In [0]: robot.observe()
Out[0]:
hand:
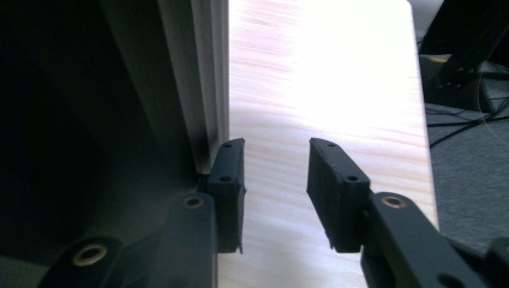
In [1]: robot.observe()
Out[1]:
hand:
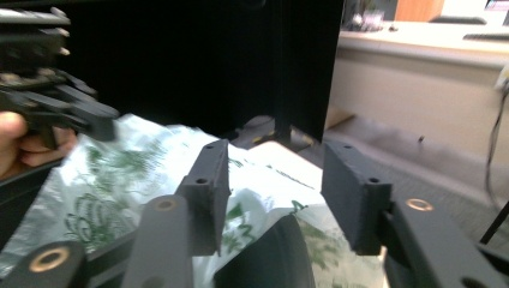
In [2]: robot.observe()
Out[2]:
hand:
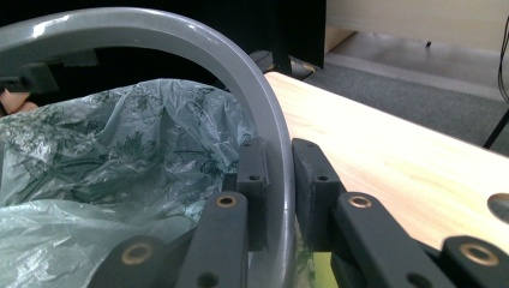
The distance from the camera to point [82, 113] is 22 centimeters.
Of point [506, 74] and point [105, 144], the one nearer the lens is point [105, 144].
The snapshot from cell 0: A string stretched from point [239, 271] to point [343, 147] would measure 11 centimeters.
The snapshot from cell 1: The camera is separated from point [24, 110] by 20 centimeters.
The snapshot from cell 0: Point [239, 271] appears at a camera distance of 13 centimeters.
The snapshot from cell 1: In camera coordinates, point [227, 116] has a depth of 175 centimeters.
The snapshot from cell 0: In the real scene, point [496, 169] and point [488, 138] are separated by 14 centimeters, point to point.
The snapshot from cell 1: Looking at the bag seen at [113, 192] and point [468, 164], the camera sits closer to the bag seen at [113, 192].
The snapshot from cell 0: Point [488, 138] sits 98 centimeters from the camera.
